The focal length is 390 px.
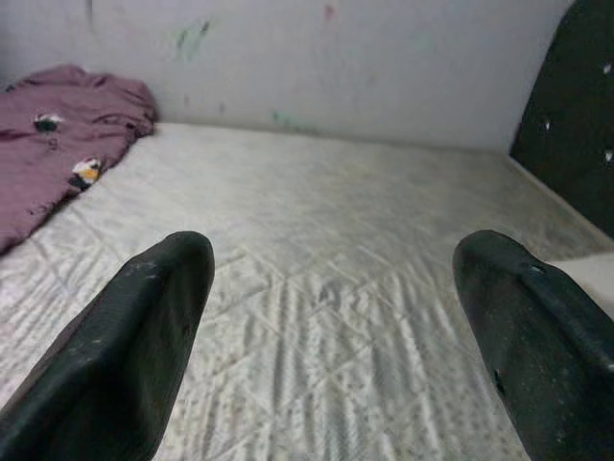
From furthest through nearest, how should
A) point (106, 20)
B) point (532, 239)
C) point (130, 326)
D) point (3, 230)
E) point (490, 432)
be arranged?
1. point (106, 20)
2. point (532, 239)
3. point (3, 230)
4. point (490, 432)
5. point (130, 326)

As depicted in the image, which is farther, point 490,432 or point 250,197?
point 250,197

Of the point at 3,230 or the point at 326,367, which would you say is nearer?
the point at 326,367

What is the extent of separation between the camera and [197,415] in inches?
18.25

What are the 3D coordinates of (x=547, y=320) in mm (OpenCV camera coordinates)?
(41, 16, 67)

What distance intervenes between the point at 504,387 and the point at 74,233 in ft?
2.733

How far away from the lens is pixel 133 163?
1.028 m

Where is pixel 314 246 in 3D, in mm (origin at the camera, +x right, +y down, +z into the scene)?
(6, 32, 782)

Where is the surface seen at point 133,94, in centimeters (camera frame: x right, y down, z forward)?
(-55.3, -42.3, 121.2)

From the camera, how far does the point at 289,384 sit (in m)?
0.510

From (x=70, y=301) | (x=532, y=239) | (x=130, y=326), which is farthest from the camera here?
(x=532, y=239)

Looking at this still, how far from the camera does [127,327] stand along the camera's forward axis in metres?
0.061

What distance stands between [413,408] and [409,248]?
372 mm

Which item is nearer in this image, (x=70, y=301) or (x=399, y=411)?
(x=399, y=411)

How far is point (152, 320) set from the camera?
66 millimetres

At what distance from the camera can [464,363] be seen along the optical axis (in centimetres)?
56.8

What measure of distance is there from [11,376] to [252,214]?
0.500 meters

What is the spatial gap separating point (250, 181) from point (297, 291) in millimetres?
426

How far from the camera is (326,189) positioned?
3.276 feet

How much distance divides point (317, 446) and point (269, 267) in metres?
0.332

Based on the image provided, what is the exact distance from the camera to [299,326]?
0.598 meters

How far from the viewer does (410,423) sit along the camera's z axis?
1.573 ft

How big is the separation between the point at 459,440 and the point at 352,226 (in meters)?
0.480
